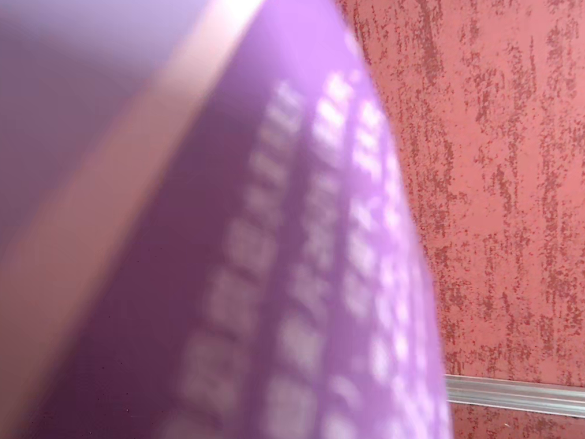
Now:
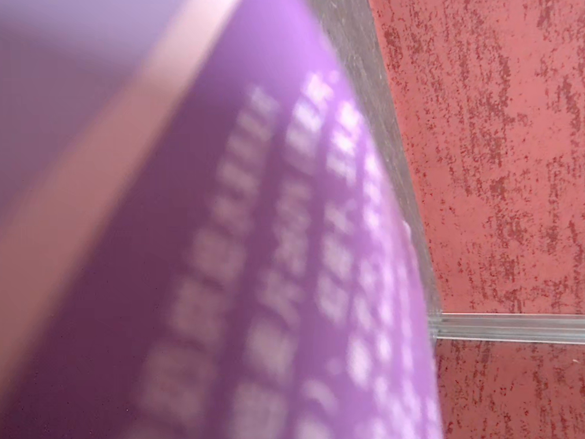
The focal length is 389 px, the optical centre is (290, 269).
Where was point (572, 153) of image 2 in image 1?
[505, 232]
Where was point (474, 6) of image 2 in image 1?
[424, 96]
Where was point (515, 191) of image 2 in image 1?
[457, 260]
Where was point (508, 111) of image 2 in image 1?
[451, 189]
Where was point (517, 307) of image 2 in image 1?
[456, 368]
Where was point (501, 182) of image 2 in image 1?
[444, 250]
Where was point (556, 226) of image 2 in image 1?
[492, 296]
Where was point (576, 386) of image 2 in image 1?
out of view
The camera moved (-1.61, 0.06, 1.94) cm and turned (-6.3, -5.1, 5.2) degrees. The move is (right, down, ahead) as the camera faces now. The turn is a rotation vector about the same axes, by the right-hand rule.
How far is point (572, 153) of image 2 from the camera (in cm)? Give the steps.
Match in image 1: (505, 232)
Lens distortion: small, but non-square pixels can throw off triangulation
Depth by eye ~ 50.9 cm
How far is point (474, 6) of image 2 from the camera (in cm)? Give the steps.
Match in image 1: (424, 96)
Lens distortion: small, but non-square pixels can throw off triangulation
Depth by eye ~ 46.5 cm
